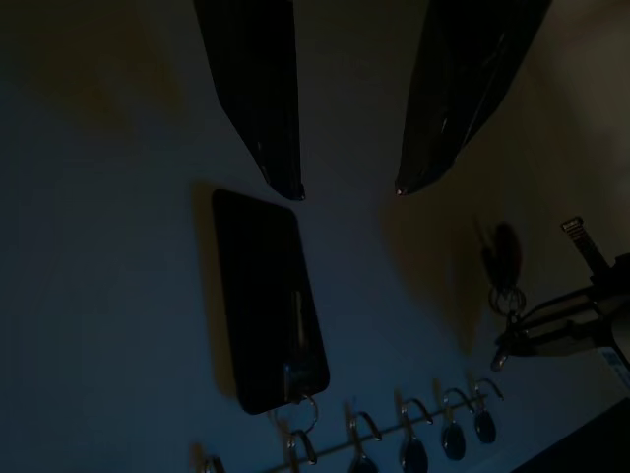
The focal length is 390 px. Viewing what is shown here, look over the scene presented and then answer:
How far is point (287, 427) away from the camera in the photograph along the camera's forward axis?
0.183 metres

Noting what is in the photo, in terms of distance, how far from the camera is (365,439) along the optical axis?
0.676 feet

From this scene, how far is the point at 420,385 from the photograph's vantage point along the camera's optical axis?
247 millimetres

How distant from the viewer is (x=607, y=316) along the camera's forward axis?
0.256 meters

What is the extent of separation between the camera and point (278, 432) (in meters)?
0.179

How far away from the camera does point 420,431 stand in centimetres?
23.3

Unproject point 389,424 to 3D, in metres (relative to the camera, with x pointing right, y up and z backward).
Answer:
(0.043, -0.102, -0.220)

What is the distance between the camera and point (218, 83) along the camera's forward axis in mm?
75

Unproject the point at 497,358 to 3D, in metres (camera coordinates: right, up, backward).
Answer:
(0.141, -0.088, -0.300)

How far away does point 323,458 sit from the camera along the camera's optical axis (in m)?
0.186

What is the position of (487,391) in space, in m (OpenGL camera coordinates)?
(0.126, -0.107, -0.282)

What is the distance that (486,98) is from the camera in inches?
2.91

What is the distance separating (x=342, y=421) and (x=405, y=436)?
4.8 centimetres
